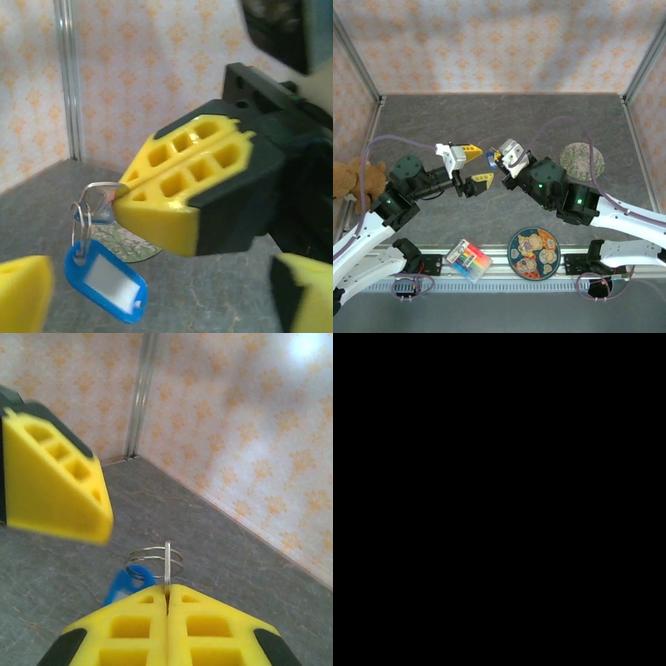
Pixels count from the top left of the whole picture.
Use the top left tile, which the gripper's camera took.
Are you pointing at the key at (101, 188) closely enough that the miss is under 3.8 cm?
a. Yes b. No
a
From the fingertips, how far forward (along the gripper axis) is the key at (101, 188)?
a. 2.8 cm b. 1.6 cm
a
